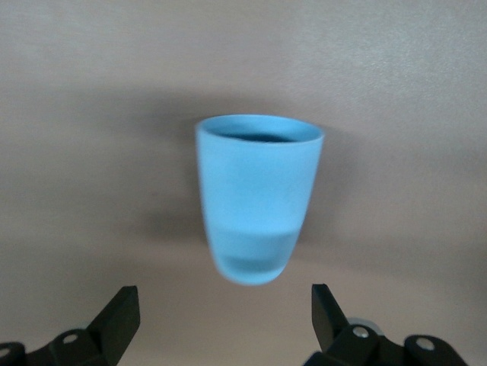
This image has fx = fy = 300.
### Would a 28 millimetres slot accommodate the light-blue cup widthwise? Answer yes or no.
No.

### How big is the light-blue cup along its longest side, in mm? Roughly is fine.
118 millimetres or so.

